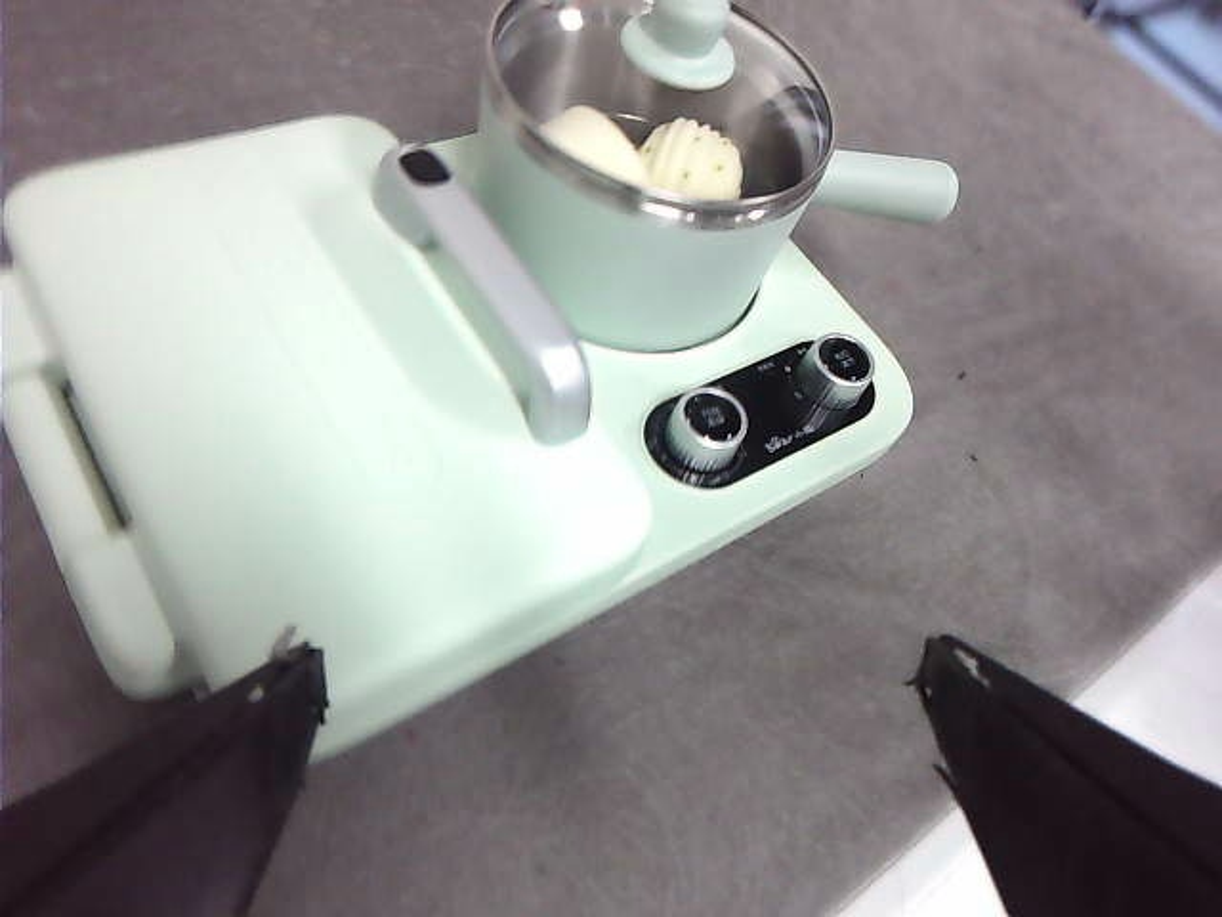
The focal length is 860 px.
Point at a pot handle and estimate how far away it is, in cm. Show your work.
Location: (867, 182)
Endpoints: (882, 215), (891, 156)
Apparent span = sqrt((891 - 882)**2 + (215 - 156)**2) = 60 px
True span ~ 2.9 cm
Depth = focal length * true span / apparent span = 860 * 2.9 / 60 = 41.6 cm
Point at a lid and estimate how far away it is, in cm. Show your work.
Location: (558, 58)
Endpoints: (492, 102), (831, 123)
Apparent span = sqrt((831 - 492)**2 + (123 - 102)**2) = 340 px
True span ~ 14.9 cm
Depth = focal length * true span / apparent span = 860 * 14.9 / 340 = 37.7 cm
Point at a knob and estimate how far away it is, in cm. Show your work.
Location: (707, 428)
Endpoints: (687, 466), (724, 391)
Apparent span = sqrt((724 - 687)**2 + (466 - 391)**2) = 84 px
True span ~ 3.7 cm
Depth = focal length * true span / apparent span = 860 * 3.7 / 84 = 37.9 cm
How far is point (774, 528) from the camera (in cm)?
44.4
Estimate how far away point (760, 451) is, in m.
0.390
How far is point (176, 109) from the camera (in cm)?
49.3
